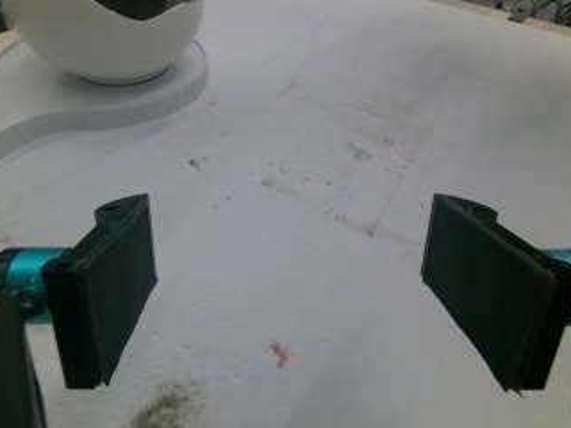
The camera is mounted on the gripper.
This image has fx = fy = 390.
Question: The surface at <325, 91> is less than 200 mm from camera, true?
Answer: No.

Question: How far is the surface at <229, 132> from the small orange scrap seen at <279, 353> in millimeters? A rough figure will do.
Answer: 167 mm.

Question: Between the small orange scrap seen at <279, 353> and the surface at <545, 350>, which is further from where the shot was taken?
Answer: The small orange scrap seen at <279, 353>.

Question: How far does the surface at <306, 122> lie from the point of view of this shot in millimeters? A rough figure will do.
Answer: 300 mm.

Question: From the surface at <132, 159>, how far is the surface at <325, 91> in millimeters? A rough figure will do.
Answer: 177 mm.

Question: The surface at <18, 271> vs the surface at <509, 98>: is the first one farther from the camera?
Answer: No.

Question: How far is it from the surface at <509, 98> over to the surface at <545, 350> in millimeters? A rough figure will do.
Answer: 361 mm.

